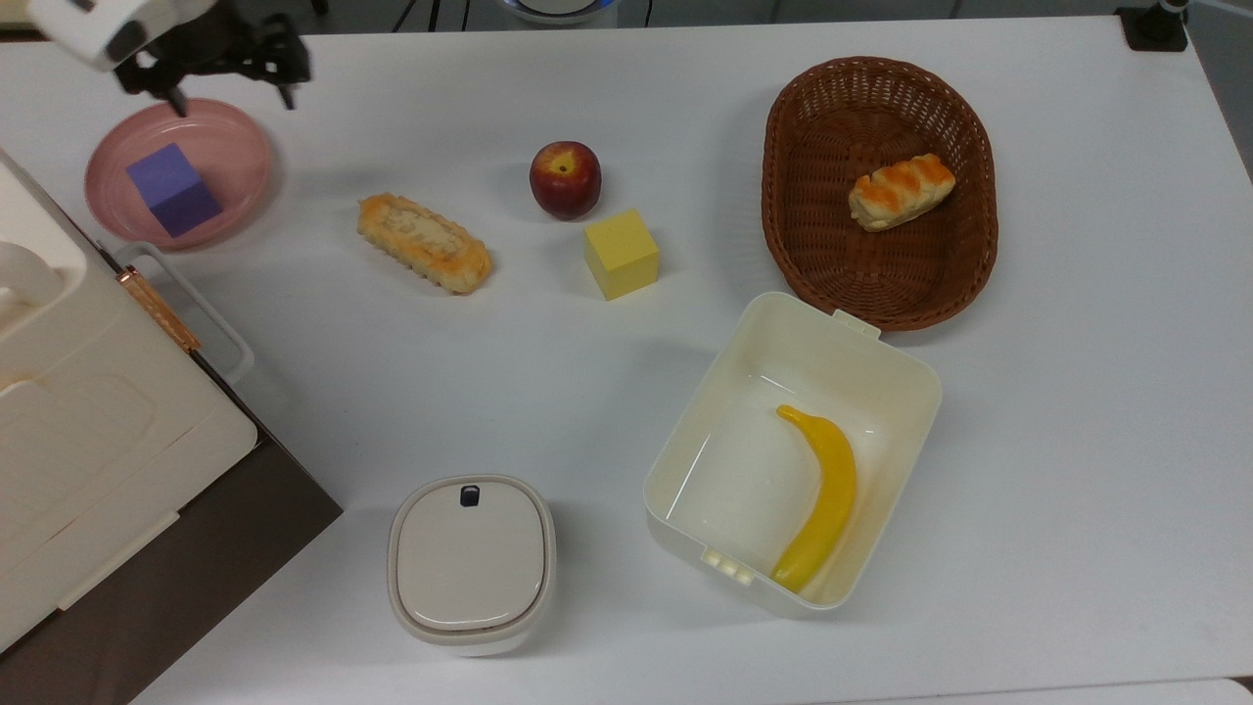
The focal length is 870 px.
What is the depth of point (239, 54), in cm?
69.9
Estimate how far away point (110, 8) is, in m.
0.57
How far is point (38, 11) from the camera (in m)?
0.57
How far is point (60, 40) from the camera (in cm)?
57.4
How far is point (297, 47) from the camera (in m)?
0.72
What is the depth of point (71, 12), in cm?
57.2
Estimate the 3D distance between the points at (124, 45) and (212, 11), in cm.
7.0
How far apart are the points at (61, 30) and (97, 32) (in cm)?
2.4
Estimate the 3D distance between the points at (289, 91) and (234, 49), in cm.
7.6
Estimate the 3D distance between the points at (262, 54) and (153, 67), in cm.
9.2
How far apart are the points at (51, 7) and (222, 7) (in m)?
0.11
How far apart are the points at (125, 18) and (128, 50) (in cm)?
2.6
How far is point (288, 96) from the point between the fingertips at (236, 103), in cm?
5.2
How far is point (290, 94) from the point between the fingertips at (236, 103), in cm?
5.4
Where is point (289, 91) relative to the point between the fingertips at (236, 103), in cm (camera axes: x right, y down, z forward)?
5.4, -0.5, -1.7
